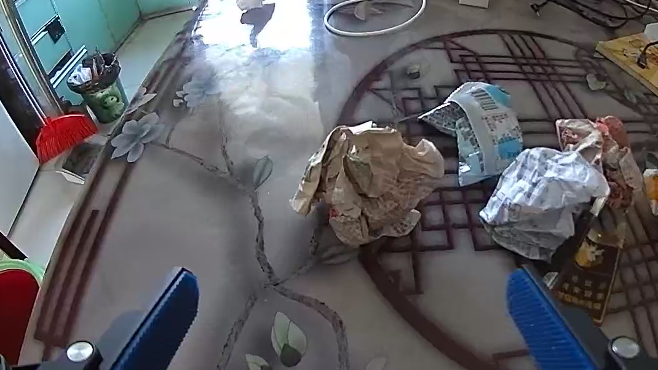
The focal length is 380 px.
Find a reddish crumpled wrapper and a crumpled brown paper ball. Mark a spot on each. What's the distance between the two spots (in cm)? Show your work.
Reddish crumpled wrapper: pixel (612, 150), depth: about 20.7 cm
Crumpled brown paper ball: pixel (366, 184), depth: about 20.7 cm
Gap in the image plane: about 16.4 cm
Depth gap = 20.7 - 20.7 = 0.0 cm
Total distance = sqrt(gap in the image plane^2 + depth gap^2) = sqrt(16.4^2 + 0.0^2) = 16.4 cm
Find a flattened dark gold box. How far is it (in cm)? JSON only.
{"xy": [590, 268], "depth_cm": 19.8}
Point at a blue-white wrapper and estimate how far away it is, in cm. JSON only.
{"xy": [482, 130], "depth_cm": 27.0}
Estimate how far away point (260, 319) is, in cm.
20.6
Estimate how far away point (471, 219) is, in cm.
24.9
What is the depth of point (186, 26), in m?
0.49
